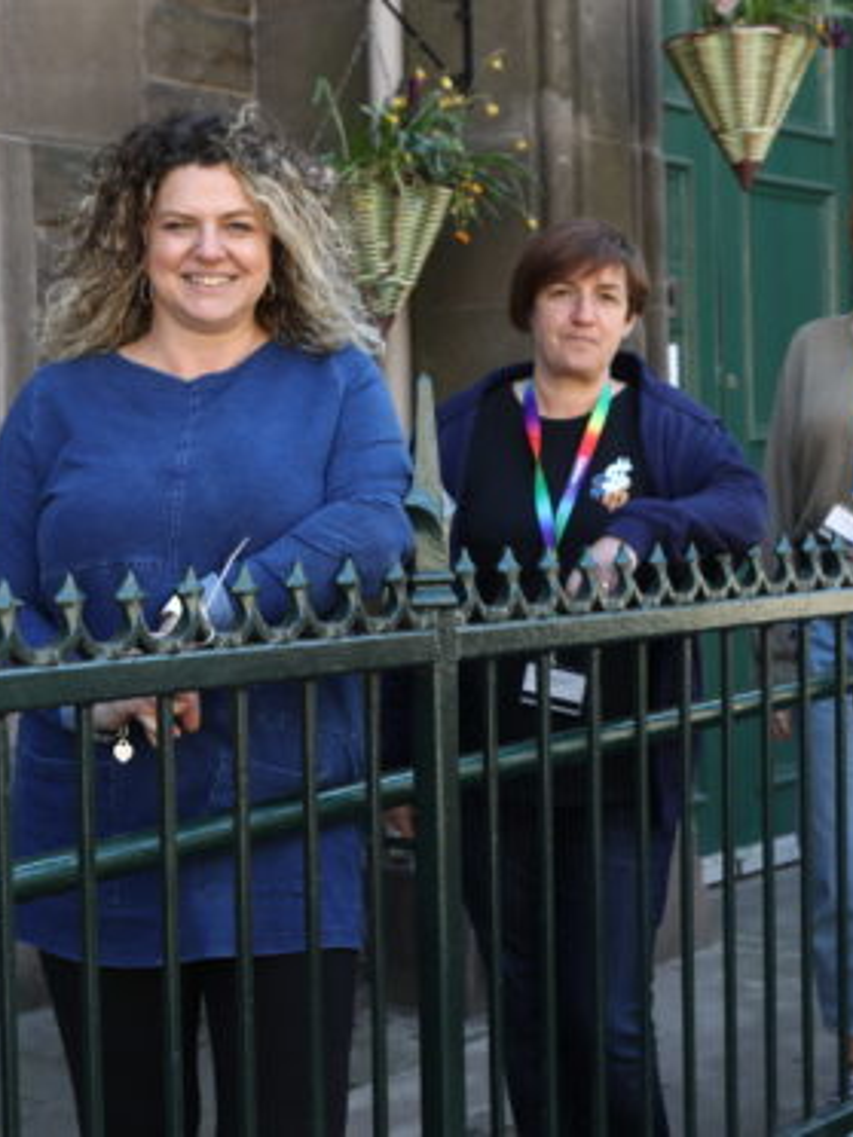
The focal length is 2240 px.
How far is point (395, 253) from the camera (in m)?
5.473
